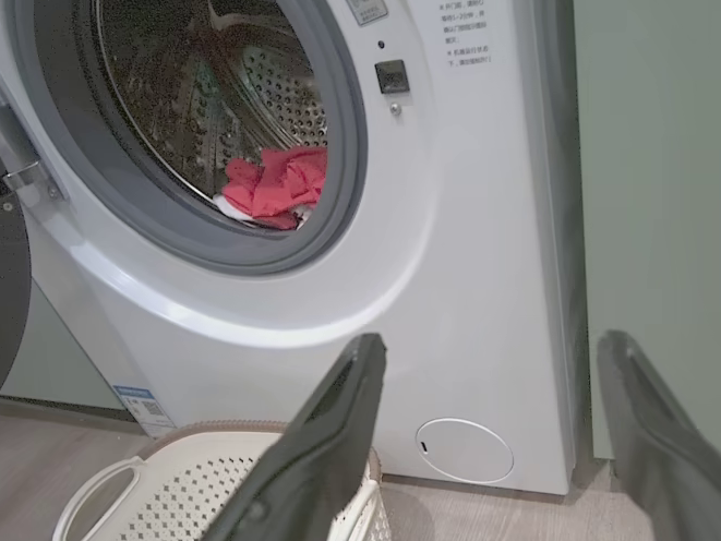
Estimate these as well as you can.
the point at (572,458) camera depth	557 mm
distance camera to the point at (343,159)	474 mm
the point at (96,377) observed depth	852 mm
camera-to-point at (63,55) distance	587 mm
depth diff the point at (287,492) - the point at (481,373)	-441 mm
